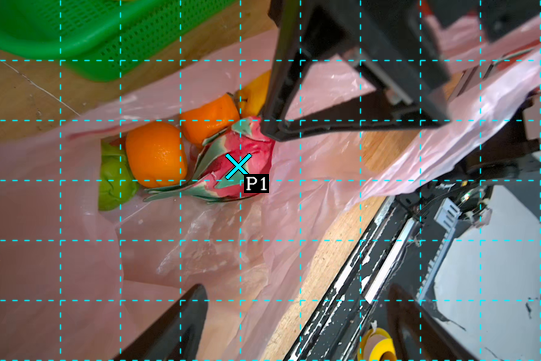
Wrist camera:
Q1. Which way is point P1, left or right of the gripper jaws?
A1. left

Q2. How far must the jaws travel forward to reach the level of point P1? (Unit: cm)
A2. 14.2

